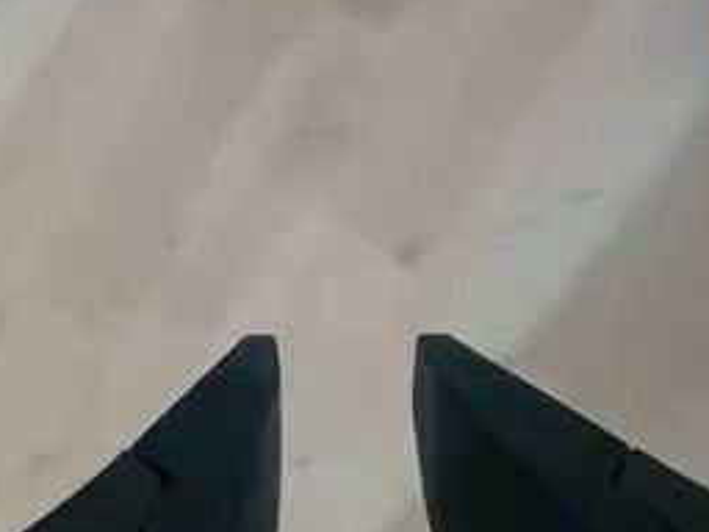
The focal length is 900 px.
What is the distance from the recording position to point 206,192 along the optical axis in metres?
0.362

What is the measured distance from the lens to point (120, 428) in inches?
14.75

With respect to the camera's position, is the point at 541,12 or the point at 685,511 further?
the point at 541,12

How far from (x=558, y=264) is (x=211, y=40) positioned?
16.4 cm

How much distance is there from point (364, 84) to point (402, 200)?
0.047 m

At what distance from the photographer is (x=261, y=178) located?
355 millimetres

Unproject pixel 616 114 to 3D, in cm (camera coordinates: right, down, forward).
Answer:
(8.9, -5.2, 31.5)

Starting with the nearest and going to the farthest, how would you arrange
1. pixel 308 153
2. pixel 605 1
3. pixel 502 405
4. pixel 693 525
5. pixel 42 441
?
pixel 693 525 → pixel 502 405 → pixel 605 1 → pixel 308 153 → pixel 42 441

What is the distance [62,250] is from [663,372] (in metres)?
0.244

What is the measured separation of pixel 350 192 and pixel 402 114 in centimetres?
3.5

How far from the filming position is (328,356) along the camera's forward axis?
34.6 centimetres

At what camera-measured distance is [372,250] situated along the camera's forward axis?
0.341 metres

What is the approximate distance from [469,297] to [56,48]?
0.212 metres

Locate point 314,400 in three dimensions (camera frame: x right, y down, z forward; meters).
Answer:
(-0.016, 0.051, 0.348)

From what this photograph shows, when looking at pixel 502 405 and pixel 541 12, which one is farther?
pixel 541 12

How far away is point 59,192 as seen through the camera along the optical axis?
0.385m

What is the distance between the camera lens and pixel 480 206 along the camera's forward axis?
329 millimetres

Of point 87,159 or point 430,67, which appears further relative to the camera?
point 87,159

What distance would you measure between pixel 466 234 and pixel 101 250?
0.156m

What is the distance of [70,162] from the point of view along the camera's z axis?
382mm

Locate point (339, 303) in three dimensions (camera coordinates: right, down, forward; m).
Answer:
(-0.007, 0.014, 0.345)

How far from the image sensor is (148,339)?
1.215 ft

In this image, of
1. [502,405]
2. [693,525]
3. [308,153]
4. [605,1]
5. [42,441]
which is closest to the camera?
[693,525]
